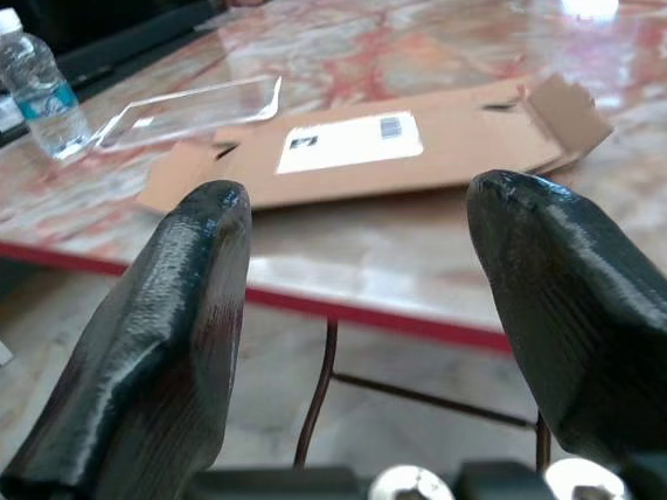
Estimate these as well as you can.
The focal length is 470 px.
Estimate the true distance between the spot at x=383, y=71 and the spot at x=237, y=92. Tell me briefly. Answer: From the spot at x=383, y=71 to the spot at x=237, y=92 it is 149 millimeters.
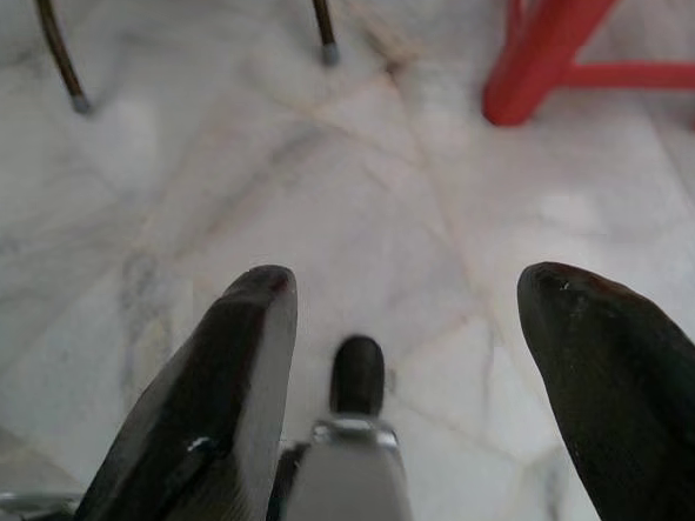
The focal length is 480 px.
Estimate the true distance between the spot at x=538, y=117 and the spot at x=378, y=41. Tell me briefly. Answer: From the spot at x=538, y=117 to the spot at x=378, y=41 it is 253 millimeters.
